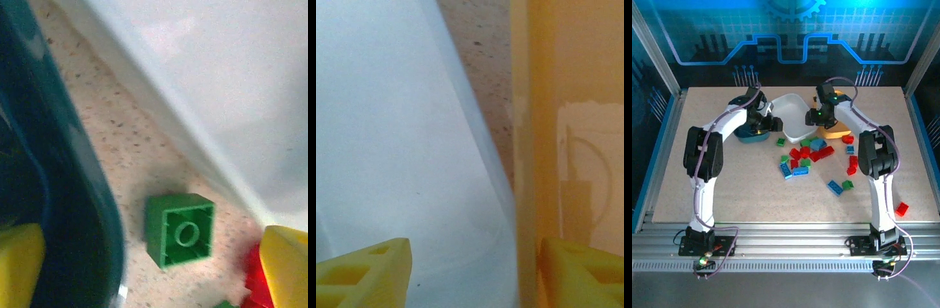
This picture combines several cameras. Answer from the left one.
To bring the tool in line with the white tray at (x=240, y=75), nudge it right.
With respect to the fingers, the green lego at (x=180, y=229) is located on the right.
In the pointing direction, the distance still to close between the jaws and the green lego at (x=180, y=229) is 1.5 in.
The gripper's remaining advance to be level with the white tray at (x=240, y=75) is 4.1 in.
